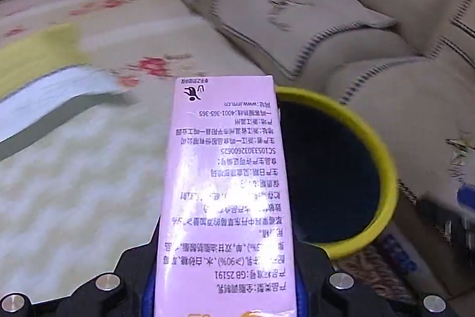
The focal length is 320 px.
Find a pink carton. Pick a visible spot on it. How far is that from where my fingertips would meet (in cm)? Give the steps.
Where the fingertips would meet: at (218, 228), depth ≈ 13.1 cm
Pink carton: at (226, 298), depth ≈ 7.5 cm
Forward = object depth − fingertip depth = 7.5 − 13.1 = -5.6 cm
Right of the fingertips ≈ 0.2 cm
Down from the fingertips ≈ 0.4 cm
Straight-line distance = √(forward² + right² + down²) = √((-5.6)² + 0.2² + 0.4²) = 5.6 cm
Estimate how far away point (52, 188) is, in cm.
22.7
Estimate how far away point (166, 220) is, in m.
0.09
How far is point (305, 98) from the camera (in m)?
0.41
